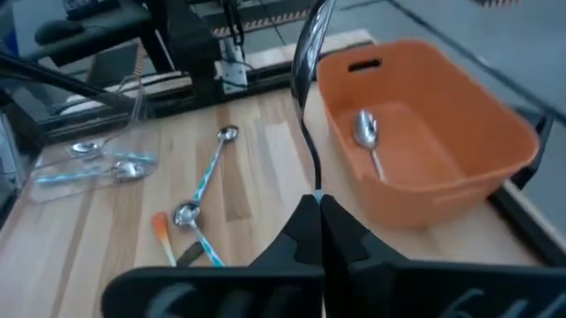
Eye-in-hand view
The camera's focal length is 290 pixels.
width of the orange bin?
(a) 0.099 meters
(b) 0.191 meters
b
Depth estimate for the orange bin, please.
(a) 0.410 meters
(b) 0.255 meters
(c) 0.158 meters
a
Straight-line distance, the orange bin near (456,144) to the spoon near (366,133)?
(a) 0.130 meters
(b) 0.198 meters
a
